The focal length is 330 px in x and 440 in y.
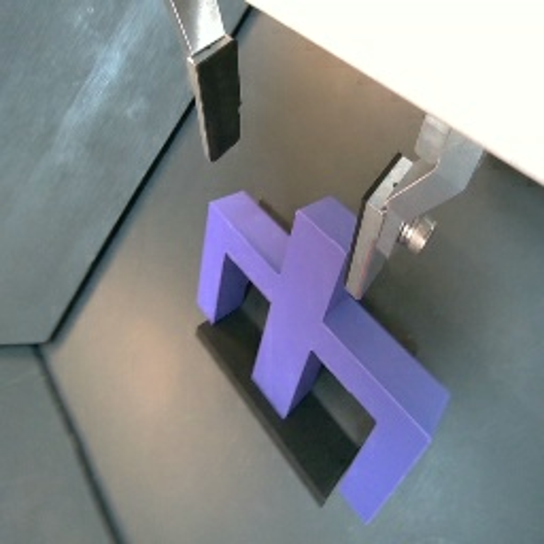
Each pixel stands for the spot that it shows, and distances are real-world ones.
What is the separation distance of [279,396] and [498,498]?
13.2 cm

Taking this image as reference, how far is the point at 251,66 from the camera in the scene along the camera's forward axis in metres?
0.316

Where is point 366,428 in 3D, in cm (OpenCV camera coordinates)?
(6.5, 7.6, 21.4)

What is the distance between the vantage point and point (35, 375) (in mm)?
327

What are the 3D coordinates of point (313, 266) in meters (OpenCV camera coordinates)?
(0.024, -0.002, 0.165)

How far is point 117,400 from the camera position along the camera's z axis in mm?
298

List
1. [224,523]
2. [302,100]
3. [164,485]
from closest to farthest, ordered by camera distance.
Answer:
[224,523] < [164,485] < [302,100]

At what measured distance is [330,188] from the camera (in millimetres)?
263

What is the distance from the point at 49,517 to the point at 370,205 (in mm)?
307

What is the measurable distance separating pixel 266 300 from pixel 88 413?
0.192 metres

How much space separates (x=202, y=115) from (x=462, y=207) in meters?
0.180

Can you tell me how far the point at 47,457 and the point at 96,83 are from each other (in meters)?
0.256

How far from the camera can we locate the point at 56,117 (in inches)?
11.94

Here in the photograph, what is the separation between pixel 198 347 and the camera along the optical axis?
27.8 cm

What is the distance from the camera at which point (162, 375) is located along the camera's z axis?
0.937ft

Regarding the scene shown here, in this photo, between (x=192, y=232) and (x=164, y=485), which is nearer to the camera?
(x=164, y=485)

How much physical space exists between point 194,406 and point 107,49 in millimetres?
254

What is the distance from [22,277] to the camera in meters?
0.318

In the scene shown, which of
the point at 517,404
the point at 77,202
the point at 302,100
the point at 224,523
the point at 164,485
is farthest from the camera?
the point at 77,202

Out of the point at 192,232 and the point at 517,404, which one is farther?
the point at 192,232

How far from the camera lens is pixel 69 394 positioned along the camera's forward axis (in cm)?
32.0

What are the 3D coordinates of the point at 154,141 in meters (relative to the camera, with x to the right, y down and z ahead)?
(-0.110, -0.096, 0.323)

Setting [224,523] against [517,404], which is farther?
[224,523]
